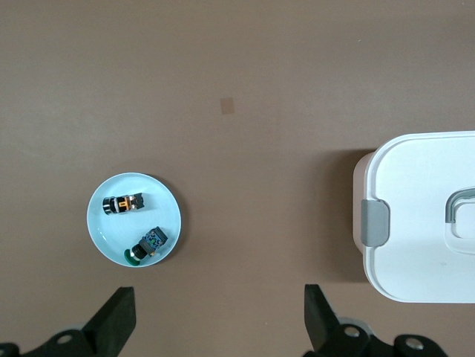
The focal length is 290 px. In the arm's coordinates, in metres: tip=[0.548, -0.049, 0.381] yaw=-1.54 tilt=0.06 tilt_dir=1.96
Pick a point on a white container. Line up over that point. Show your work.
White container: at (414, 185)
Where the gripper would land: (246, 191)
Offset right in the image ≈ 0.233 m
Offset up in the image ≈ 0.028 m
Image right, in the arm's axes = (cos(yaw), sin(yaw)) = (cos(-1.54), sin(-1.54)) = (0.031, -1.000)
Image up, in the arm's axes = (-sin(yaw), cos(yaw)) = (1.000, 0.031)
Move = offset right * image right + offset up * image up = 0.233 * (0.031, -1.000) + 0.028 * (1.000, 0.031) = (0.035, -0.232) m
New position = tip + move = (0.548, -0.049) + (0.035, -0.232) = (0.583, -0.281) m
Length of the move = sqrt(0.035^2 + (-0.232)^2) = 0.235 m
Lined up to begin with (within 0.02 m)? 0.235 >= 0.02, so no
